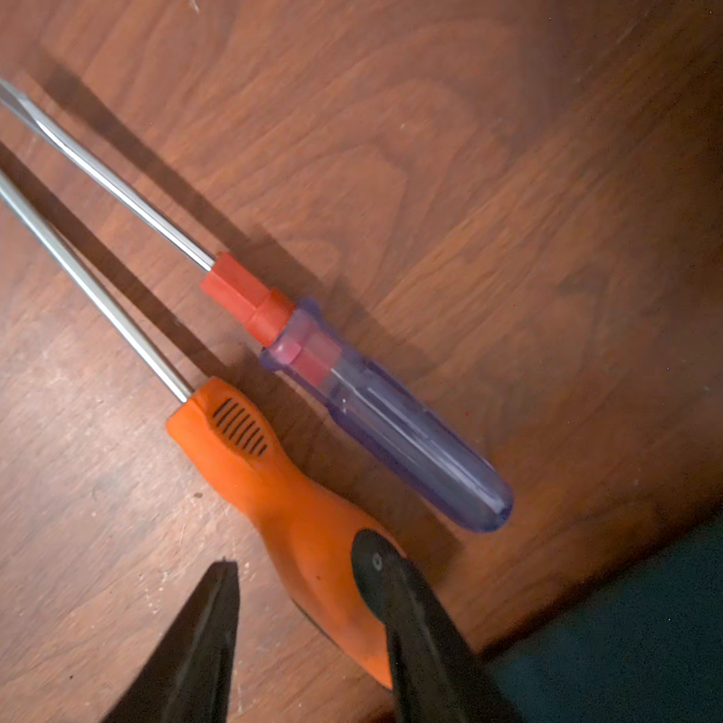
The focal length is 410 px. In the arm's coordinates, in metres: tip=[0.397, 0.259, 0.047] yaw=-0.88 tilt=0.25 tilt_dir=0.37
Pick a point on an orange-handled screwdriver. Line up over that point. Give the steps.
Orange-handled screwdriver: at (307, 523)
Where the gripper would land: (319, 564)
Gap right in the picture ≈ -0.003 m
Gap up in the picture ≈ 0.008 m
Picture right, in the arm's axes = (cos(yaw), sin(yaw)) = (cos(-0.88), sin(-0.88)) = (0.637, -0.771)
Picture up, in the arm's axes = (-sin(yaw), cos(yaw)) = (0.771, 0.637)
Move = gap right * picture right + gap up * picture up = -0.003 * (0.637, -0.771) + 0.008 * (0.771, 0.637) = (0.004, 0.007) m
Target = tip + move = (0.397, 0.259) + (0.004, 0.007) = (0.401, 0.266) m
Length of the move = sqrt(0.004^2 + 0.007^2) = 0.008 m
Already lined up (within 0.02 m)? 0.008 < 0.02, so yes
